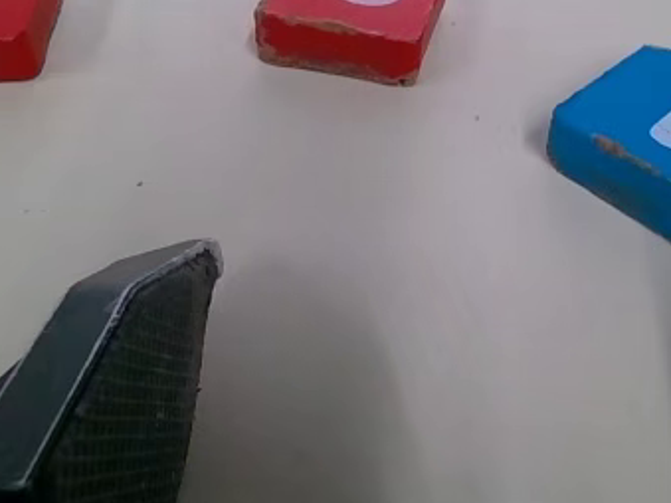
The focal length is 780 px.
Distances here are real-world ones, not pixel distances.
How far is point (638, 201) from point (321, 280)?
50 mm

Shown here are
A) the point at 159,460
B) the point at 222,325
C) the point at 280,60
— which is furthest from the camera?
the point at 280,60

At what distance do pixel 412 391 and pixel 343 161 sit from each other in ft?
0.141

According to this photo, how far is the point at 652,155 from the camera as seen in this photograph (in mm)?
114

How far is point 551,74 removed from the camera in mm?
142

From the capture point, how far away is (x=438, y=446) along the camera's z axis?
0.321 feet

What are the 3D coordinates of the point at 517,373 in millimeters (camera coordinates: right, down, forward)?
(24, 16, 104)

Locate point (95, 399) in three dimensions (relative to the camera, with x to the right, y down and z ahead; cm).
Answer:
(-2.0, 1.2, 6.6)

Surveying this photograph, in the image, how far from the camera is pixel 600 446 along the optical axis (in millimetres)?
98

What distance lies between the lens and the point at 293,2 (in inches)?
5.38

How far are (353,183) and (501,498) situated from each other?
54 millimetres

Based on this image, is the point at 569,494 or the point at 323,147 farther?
the point at 323,147

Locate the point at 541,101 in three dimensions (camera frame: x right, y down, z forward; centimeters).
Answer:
(3.7, -2.7, 13.7)

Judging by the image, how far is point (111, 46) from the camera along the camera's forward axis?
0.477 feet

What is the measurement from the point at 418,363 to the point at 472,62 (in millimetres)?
65

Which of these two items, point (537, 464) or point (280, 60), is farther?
point (280, 60)

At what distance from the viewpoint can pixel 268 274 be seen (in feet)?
0.371

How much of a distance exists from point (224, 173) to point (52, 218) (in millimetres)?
27

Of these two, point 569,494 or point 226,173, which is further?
point 226,173

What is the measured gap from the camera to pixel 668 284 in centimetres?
11.4

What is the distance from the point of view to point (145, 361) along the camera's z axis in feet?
0.250

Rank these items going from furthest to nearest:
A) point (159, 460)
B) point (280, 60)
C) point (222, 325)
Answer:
point (280, 60) → point (222, 325) → point (159, 460)

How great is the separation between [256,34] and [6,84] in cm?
4.5
